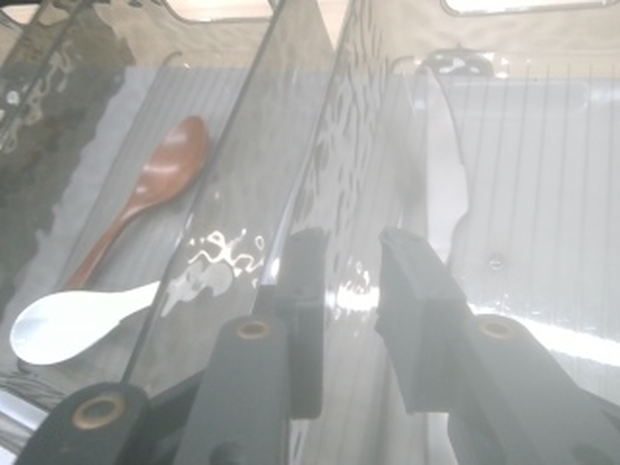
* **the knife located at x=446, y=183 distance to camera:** 22.2 cm
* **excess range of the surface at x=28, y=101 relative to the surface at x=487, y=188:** 6.2 cm
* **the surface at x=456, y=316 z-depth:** 7.4 cm
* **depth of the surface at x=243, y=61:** 30.6 cm
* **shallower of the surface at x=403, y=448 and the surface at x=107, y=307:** The surface at x=403, y=448
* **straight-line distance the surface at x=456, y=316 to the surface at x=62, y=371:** 26.8 cm
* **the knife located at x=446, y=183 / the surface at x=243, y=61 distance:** 17.7 cm
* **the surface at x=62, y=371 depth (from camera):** 26.1 cm
